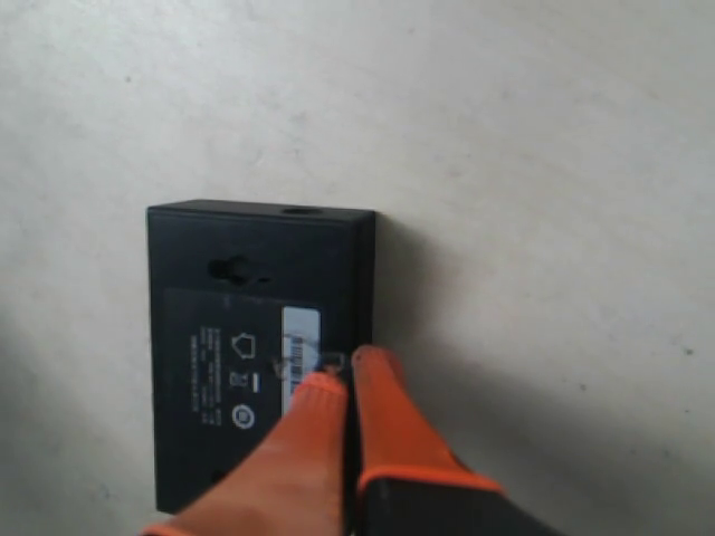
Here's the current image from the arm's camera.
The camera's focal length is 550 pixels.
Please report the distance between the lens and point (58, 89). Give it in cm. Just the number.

15.6

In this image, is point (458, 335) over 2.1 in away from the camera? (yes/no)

yes

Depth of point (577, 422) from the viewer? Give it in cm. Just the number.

12.8

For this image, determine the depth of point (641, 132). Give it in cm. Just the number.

11.4

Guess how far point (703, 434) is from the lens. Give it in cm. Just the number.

11.9

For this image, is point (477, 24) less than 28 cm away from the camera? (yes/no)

yes

